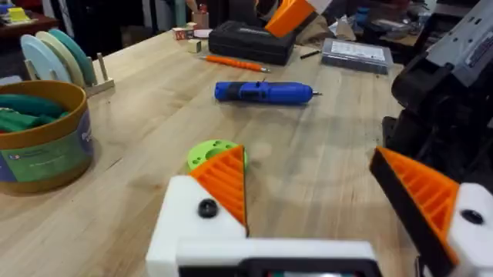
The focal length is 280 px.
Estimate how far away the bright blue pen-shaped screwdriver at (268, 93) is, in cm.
56.0
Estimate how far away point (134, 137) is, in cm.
46.8
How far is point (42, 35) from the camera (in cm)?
49.6
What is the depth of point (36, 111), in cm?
38.4
